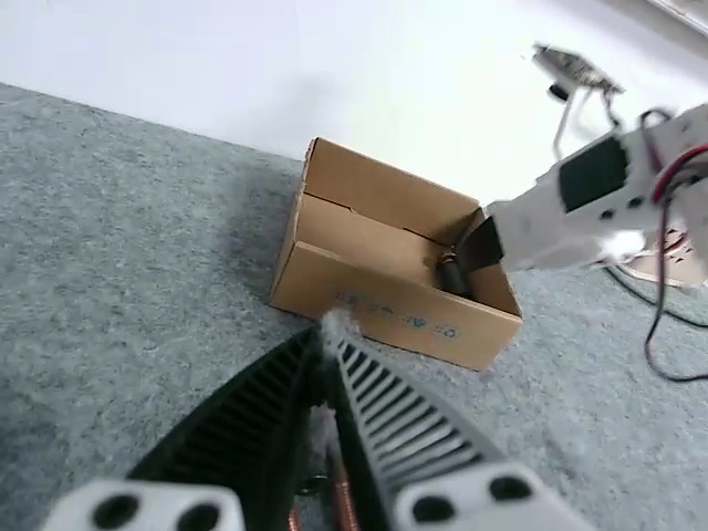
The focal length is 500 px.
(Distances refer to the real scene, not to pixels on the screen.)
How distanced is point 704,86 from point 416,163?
324 mm

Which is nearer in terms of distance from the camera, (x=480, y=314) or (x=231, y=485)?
(x=231, y=485)

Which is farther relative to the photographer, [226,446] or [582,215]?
[582,215]

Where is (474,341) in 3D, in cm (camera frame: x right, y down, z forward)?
(7.7, 4.9, 32.1)

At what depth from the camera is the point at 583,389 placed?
0.370 metres

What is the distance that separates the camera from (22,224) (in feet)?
0.910

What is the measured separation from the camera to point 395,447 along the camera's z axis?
84mm

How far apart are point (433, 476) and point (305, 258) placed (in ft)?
0.699

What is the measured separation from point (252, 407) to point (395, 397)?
28 mm

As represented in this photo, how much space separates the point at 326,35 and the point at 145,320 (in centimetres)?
27.8

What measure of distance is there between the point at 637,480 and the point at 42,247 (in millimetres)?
381

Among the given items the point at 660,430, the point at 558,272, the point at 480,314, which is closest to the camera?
the point at 480,314

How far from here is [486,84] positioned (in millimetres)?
472

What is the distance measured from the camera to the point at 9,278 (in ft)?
0.812

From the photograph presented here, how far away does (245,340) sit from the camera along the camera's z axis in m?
0.278

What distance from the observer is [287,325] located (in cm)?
30.0

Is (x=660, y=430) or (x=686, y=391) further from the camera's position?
(x=686, y=391)

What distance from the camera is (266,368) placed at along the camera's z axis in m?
0.111

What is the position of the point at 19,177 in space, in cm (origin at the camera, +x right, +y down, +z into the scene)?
(-20.4, -5.4, 30.4)

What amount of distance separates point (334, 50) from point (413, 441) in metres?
0.396

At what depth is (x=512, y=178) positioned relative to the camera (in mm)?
551

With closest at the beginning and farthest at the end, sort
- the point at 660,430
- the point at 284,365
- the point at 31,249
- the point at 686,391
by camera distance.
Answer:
the point at 284,365
the point at 31,249
the point at 660,430
the point at 686,391

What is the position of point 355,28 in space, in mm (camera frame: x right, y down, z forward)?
(1, -196, 413)
